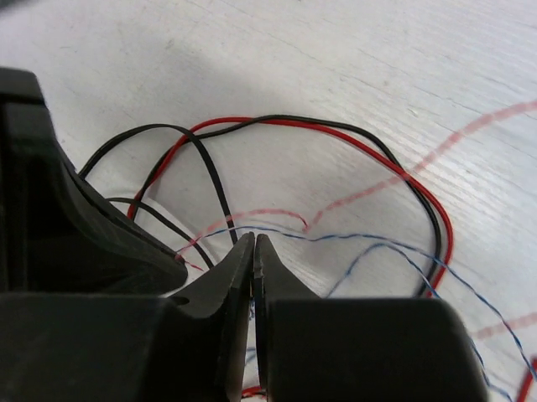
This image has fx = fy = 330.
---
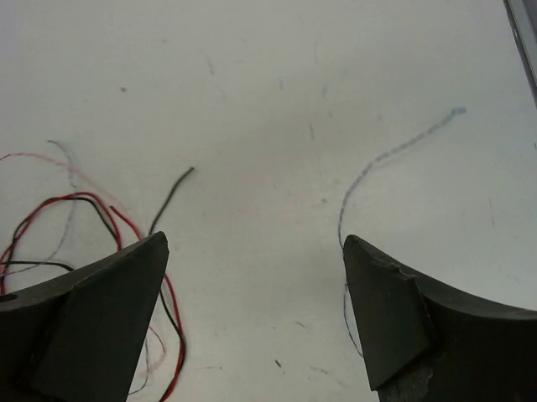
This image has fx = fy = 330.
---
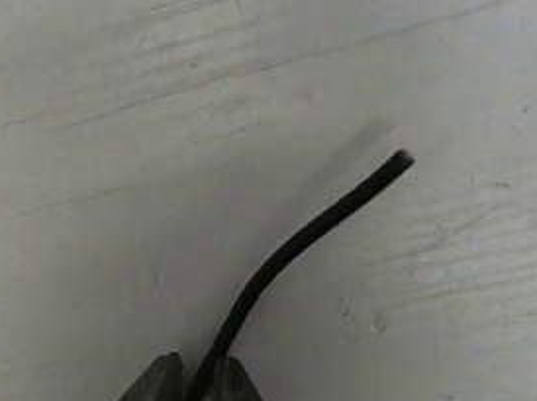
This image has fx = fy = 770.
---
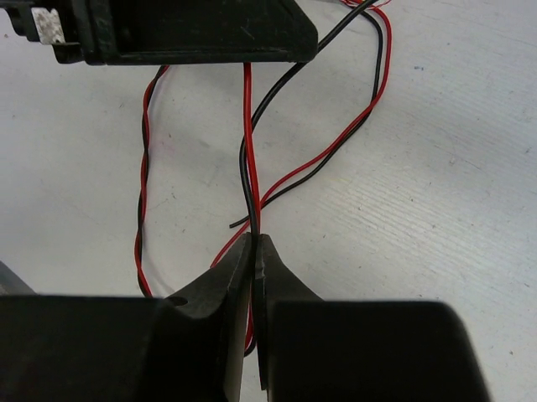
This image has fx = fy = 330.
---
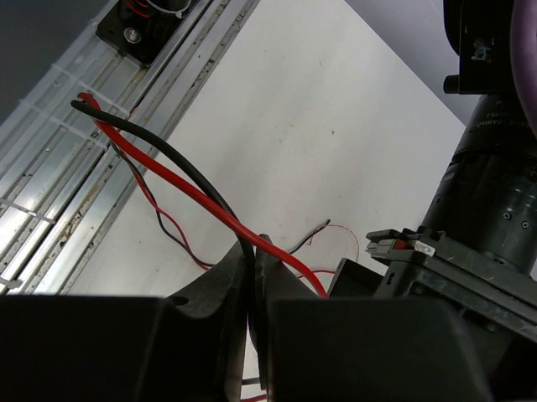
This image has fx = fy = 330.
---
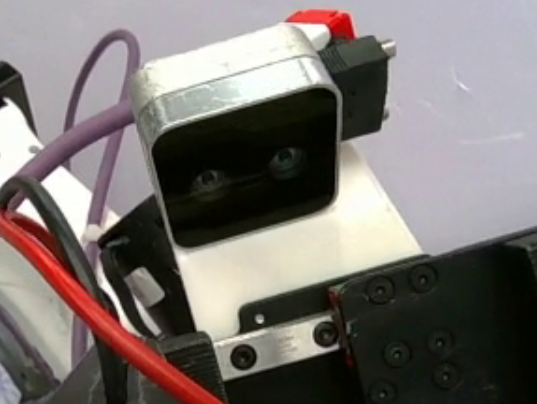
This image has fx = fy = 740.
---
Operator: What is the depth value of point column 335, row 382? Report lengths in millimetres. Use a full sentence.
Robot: As far as I can tell, point column 335, row 382 is 178 mm from the camera.
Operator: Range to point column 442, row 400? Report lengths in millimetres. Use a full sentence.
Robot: The range from the camera to point column 442, row 400 is 169 mm.
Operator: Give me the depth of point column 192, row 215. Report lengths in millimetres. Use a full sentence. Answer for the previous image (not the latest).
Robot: Relative to the camera, point column 192, row 215 sits at a depth of 411 mm.
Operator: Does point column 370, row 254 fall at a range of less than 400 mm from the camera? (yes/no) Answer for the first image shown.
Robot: Yes
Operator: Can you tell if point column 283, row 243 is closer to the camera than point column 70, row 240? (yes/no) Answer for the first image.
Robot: No
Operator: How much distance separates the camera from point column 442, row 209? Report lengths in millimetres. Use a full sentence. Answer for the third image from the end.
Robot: Point column 442, row 209 appears at a camera distance of 234 mm.
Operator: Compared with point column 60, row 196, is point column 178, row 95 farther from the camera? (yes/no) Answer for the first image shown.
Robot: Yes
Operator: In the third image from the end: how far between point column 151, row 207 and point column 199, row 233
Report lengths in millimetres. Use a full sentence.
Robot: The segment joining point column 151, row 207 and point column 199, row 233 has a length of 54 mm.
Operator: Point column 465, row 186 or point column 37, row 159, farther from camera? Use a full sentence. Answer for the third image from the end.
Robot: When point column 465, row 186 and point column 37, row 159 are compared by camera distance, the farther is point column 37, row 159.
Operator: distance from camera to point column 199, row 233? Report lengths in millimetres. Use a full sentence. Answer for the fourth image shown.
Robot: Point column 199, row 233 has a depth from the camera of 282 mm.
